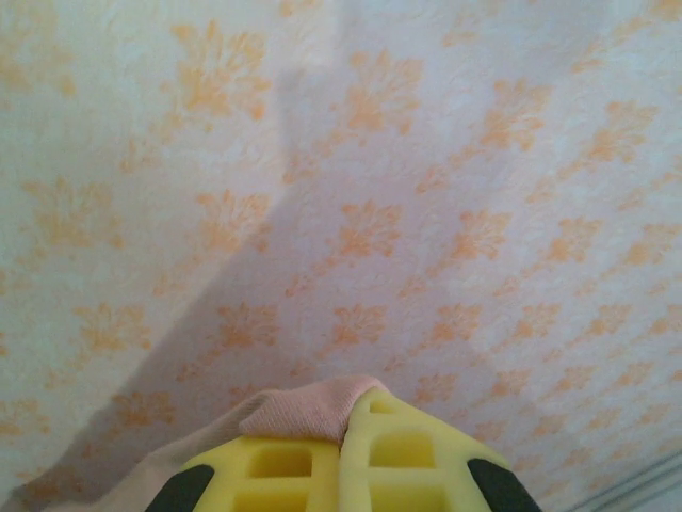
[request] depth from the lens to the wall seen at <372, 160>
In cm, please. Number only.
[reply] 27.2
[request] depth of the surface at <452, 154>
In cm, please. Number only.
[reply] 28.3
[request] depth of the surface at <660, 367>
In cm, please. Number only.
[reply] 53.0
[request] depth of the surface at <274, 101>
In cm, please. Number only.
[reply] 23.7
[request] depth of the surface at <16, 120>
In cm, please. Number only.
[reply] 21.3
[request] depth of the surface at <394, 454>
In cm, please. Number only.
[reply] 7.0
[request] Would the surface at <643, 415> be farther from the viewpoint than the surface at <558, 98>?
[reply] Yes
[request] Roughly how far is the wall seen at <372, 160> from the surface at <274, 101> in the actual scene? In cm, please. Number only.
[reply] 7.3
